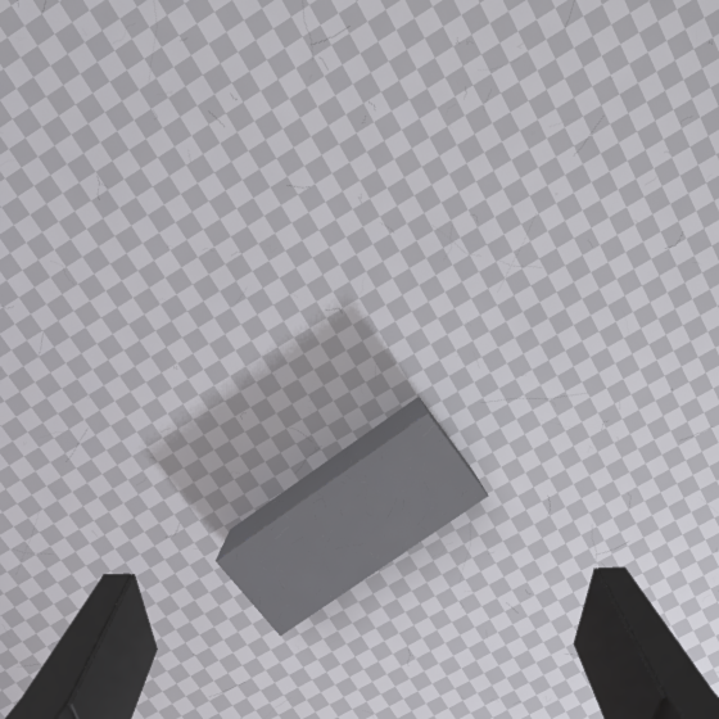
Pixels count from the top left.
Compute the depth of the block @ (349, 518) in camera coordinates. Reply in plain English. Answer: Roughly 21.0cm from the viewpoint.
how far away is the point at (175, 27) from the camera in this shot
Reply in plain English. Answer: It's 20.2cm away.
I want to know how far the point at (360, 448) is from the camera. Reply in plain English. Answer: Roughly 21.8cm from the viewpoint.
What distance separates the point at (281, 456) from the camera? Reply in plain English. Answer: Its depth is about 23.4cm.
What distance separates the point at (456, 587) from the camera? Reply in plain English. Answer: Close to 24.7cm.
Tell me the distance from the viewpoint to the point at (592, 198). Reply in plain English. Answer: The camera is 21.6cm from the point at (592, 198).
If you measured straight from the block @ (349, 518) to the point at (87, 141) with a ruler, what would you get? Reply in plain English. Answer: Close to 19.4cm.
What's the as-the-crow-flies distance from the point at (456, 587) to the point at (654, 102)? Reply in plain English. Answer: Just about 23.9cm.
